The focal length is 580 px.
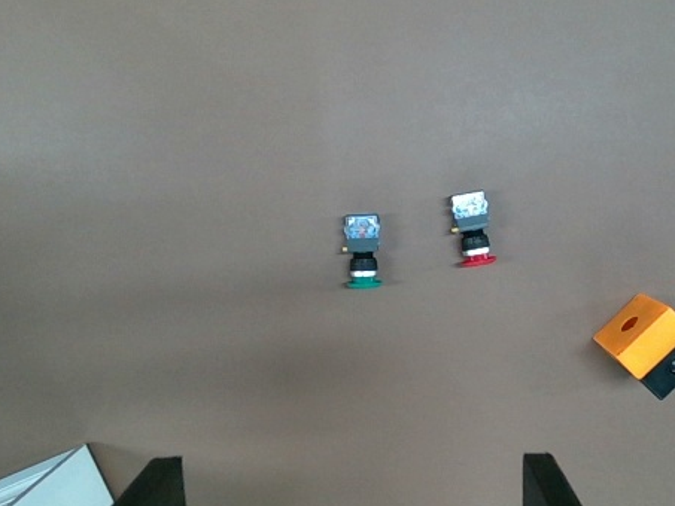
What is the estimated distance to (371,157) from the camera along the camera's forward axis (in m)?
0.617

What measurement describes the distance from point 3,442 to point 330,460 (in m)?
0.380

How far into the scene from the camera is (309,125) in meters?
0.620

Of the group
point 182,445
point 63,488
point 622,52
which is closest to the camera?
point 622,52

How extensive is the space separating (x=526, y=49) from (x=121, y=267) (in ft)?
1.631

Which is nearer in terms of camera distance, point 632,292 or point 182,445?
point 632,292

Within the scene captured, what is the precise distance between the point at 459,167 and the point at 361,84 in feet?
0.447

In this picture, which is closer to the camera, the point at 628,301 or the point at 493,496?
the point at 628,301

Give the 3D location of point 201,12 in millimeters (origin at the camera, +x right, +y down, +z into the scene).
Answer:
(-140, -252, 616)

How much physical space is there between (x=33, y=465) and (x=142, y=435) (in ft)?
0.448

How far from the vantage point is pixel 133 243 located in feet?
2.156

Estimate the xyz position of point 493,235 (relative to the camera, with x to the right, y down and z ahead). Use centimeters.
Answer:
(17.0, -1.9, 61.3)

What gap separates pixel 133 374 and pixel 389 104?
0.416 m

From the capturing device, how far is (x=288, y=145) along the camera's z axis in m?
0.625

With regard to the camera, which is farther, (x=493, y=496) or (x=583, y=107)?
(x=493, y=496)

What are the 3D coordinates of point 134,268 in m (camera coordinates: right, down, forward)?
(-0.222, 0.017, 0.661)

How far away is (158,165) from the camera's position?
64.3 cm

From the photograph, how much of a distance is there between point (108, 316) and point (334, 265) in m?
0.262

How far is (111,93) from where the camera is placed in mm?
638

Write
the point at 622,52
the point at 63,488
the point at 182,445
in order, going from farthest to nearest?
1. the point at 182,445
2. the point at 63,488
3. the point at 622,52

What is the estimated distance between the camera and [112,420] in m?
0.686

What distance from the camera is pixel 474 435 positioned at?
64.5cm

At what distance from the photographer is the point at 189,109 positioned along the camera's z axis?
63.1 cm
